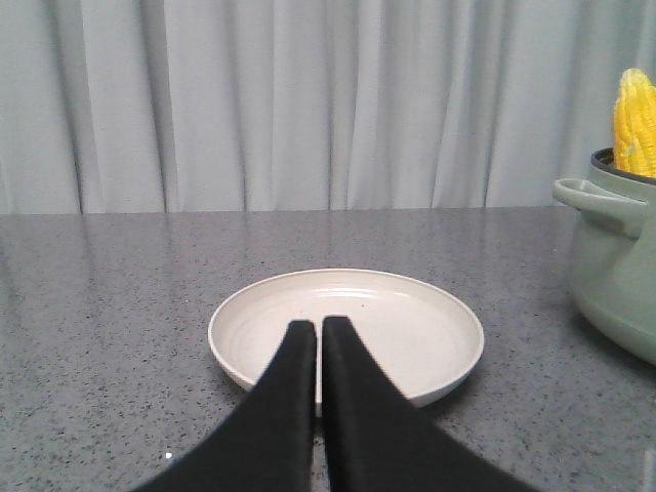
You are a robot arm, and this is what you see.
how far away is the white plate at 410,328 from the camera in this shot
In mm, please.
It's 400mm away.
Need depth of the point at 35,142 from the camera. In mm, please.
Roughly 728mm.
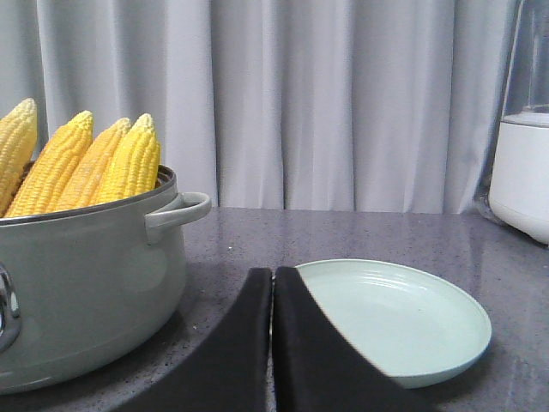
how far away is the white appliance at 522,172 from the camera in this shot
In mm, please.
It's 596mm away.
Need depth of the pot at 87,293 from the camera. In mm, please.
Roughly 286mm.
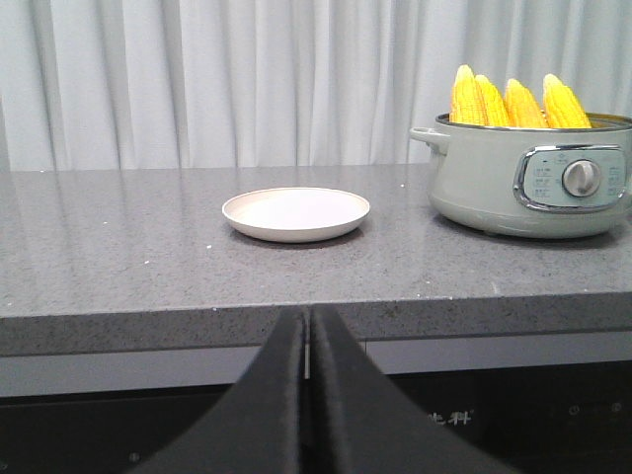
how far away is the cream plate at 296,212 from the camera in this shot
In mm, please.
It's 686mm away.
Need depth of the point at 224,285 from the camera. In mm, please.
Roughly 482mm.
